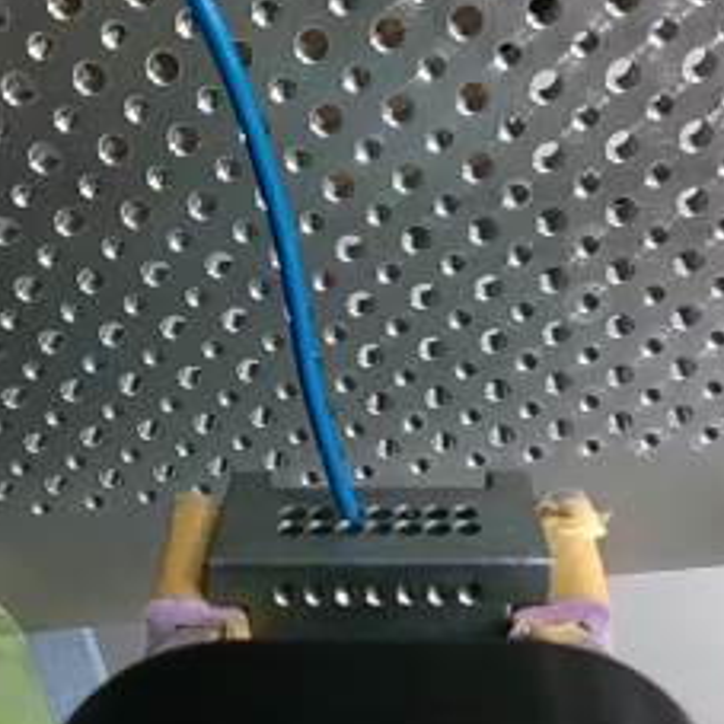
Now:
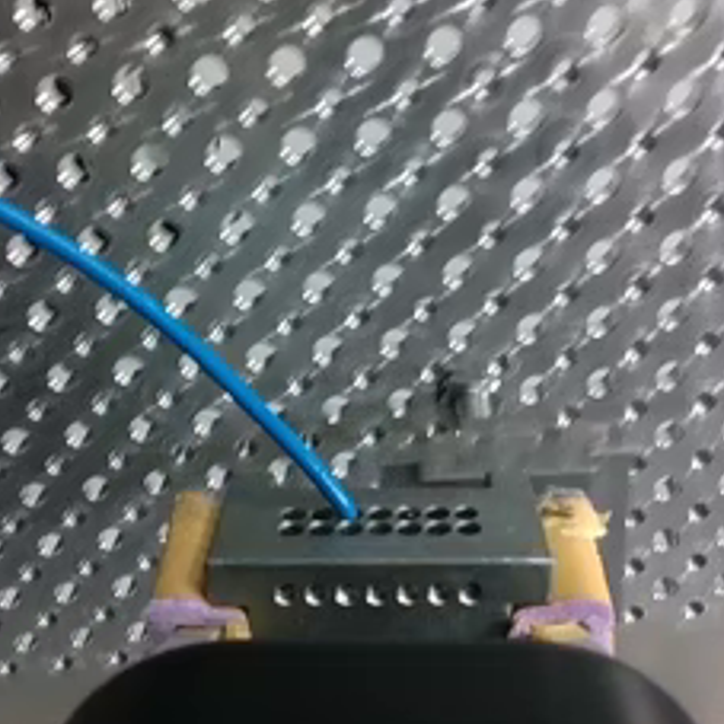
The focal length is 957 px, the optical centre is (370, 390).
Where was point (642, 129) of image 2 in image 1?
out of view
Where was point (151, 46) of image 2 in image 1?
out of view
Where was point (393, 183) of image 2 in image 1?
out of view
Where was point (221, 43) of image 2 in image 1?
out of view
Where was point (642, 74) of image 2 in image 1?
out of view
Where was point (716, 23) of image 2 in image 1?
out of view
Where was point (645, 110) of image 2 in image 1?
out of view
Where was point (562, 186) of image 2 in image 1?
out of view
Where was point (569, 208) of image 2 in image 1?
out of view
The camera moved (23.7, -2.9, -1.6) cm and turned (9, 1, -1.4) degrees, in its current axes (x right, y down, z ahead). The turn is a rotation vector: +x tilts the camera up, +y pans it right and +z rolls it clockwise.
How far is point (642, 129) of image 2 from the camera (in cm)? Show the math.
In image 1: out of view, so can't triangulate
Depth ≈ 26.4 cm
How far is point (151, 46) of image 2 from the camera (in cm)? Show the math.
In image 1: out of view, so can't triangulate
Depth ≈ 25.4 cm
